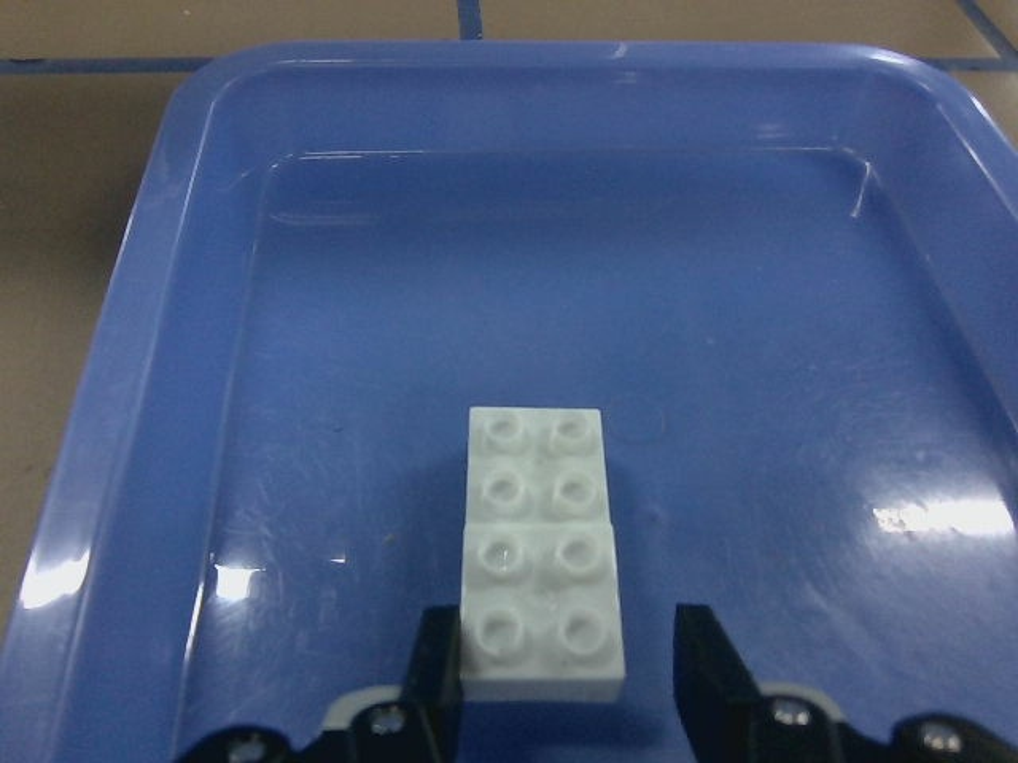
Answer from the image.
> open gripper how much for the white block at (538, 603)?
3.2 centimeters
